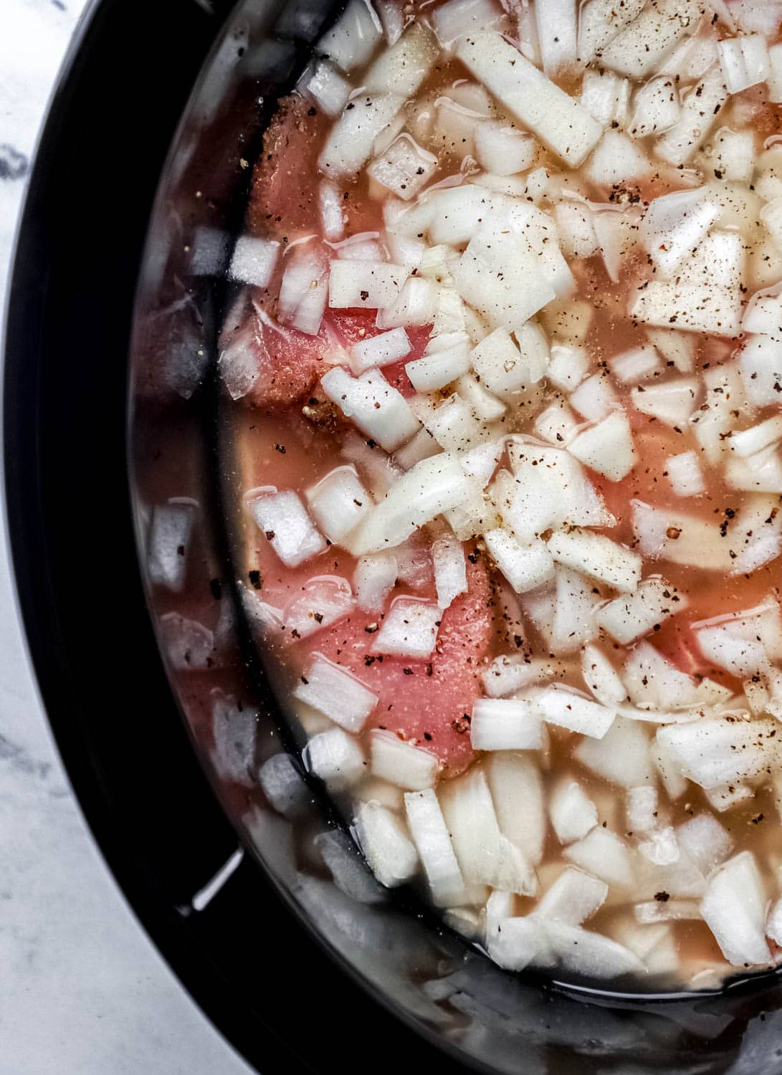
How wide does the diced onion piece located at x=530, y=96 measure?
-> 0.010 m
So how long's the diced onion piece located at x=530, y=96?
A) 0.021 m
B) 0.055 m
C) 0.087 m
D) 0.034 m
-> D
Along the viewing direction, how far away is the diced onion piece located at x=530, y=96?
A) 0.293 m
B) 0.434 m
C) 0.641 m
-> A
